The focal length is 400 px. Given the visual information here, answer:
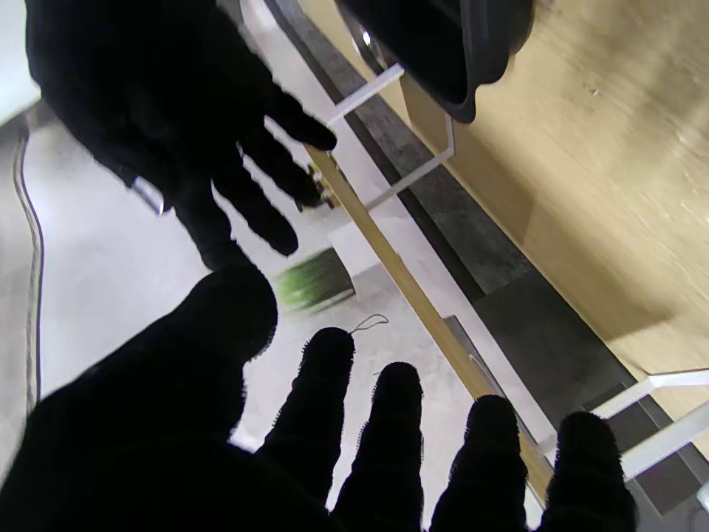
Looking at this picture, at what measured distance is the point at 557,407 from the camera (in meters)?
0.485

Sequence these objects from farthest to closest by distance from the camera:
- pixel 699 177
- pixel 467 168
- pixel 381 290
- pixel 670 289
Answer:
pixel 381 290, pixel 467 168, pixel 670 289, pixel 699 177

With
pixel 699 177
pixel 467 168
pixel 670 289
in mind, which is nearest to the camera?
pixel 699 177

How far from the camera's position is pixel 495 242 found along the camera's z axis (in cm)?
58.2

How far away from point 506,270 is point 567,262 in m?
0.185

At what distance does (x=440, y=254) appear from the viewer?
0.598 metres

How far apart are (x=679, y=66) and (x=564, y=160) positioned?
0.115 metres

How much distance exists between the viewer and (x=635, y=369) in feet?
1.279

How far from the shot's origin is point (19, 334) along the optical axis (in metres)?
0.773

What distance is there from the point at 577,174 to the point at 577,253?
0.310 feet

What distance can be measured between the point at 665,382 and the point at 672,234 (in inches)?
7.32

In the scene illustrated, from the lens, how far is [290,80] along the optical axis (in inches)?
31.32

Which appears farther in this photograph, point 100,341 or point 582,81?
point 100,341

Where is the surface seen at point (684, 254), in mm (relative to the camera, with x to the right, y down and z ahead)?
(191, -6, 240)

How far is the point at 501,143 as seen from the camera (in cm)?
35.2

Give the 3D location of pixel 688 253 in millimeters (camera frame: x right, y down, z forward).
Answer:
(190, -7, 236)

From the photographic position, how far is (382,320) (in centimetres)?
58.6

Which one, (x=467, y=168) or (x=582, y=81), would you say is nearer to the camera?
(x=582, y=81)

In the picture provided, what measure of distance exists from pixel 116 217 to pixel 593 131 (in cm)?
89.2

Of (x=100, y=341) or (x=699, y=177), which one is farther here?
(x=100, y=341)

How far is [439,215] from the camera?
0.619 meters

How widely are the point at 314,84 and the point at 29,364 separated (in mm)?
758

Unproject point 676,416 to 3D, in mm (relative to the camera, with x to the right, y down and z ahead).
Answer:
(289, 136, 370)
